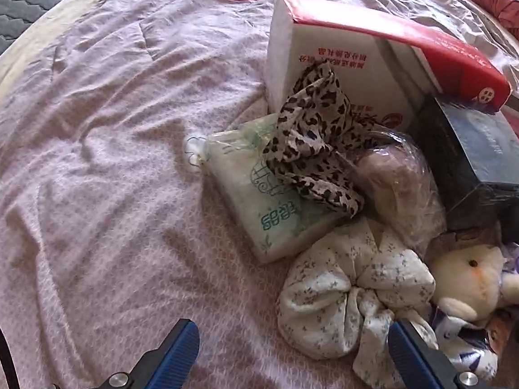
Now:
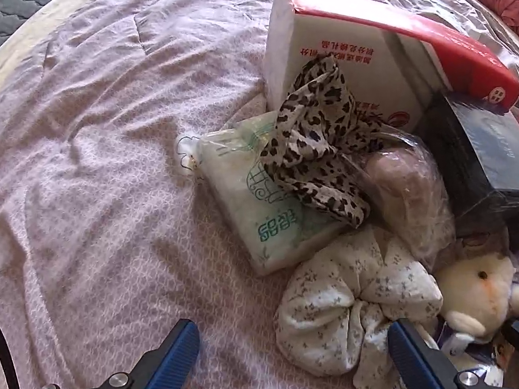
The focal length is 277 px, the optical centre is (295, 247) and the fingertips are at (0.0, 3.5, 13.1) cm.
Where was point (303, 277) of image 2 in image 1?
[303, 265]
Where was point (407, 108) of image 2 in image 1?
[400, 110]
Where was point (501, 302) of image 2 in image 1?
[491, 289]
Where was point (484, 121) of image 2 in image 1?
[474, 120]
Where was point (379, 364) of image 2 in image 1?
[377, 351]
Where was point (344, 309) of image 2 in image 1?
[341, 294]
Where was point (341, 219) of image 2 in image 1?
[336, 209]
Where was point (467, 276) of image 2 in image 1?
[458, 264]
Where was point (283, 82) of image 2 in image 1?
[283, 87]
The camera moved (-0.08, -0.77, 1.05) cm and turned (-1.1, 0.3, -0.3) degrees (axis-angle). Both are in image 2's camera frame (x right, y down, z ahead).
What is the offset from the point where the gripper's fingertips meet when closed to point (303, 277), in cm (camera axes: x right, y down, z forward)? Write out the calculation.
In image 1: (303, 265)
Lens distortion: small
Corrected for the turn = (303, 265) rotated by (1.1, -0.3, 0.3) degrees = (301, 260)
Parallax in y = 260 - 277 = -17 px
Pixels from centre = 260 - 247 = 13 px
Depth = (focal length * move down - pixels from centre * move ahead) / parallax = (277 * (-0.77) - 13 * 1.05) / (-17) = (-213.29 - 13.65) / (-17) = -226.94 / (-17) = 13.3 cm
Right of the camera = (x - centre x) * depth / focal length = (303 - 295) * 13.3 / 277 = 0.4 cm
Down from the camera = (y - centre y) * depth / focal length = (277 - 247) * 13.3 / 277 = 1.4 cm
From the fingertips = (right, down, depth) - fingertips = (0.4, 1.4, 13.3) - (0.0, 3.5, 13.1) = (0.4, -2.1, 0.2) cm
Is that point where the fingertips would close? no
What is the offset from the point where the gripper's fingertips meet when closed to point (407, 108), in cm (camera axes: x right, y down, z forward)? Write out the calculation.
In image 1: (400, 110)
Lens distortion: too large to triangulate
Depth by eye ≈ 15.1 cm
Right of the camera ≈ 7.1 cm
Down from the camera ≈ -8.9 cm
From the fingertips = (right, down, depth) - fingertips = (7.1, -8.9, 15.1) - (0.0, 3.5, 13.1) = (7.1, -12.4, 2.0) cm
Is that point where the fingertips would close? no
